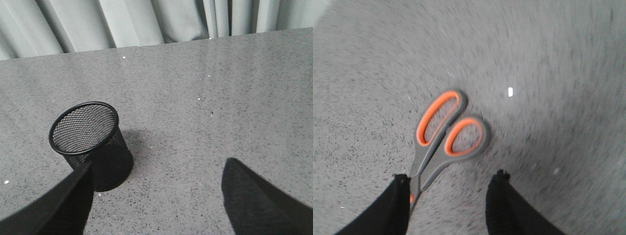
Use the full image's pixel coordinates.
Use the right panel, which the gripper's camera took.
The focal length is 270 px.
For this image, determine the depth of the handles seen at (452,131).
A: 20.6 inches
B: 10.4 inches
Answer: B
Check whether the end effector's approach axis comes within 0.8 inches of the handles seen at (452,131).
A: No
B: Yes
Answer: A
